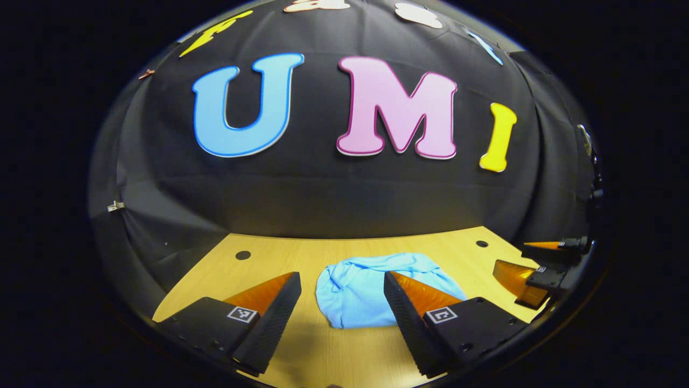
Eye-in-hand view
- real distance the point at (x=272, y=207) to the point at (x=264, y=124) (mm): 257
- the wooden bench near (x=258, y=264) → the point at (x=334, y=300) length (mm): 246
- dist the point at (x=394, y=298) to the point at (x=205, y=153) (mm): 526
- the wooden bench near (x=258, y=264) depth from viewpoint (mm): 408
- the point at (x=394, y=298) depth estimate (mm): 111
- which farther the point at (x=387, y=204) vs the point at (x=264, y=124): point at (x=387, y=204)
